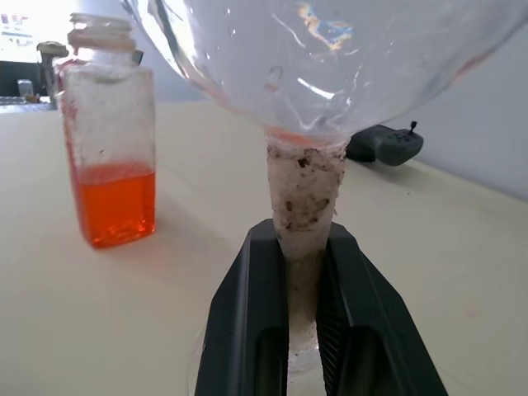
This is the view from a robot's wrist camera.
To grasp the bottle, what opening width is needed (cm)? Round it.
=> Around 6 cm, I'd say.
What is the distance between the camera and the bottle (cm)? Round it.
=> It's roughly 21 cm from the lens.
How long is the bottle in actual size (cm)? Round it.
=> Looks like 16 cm.
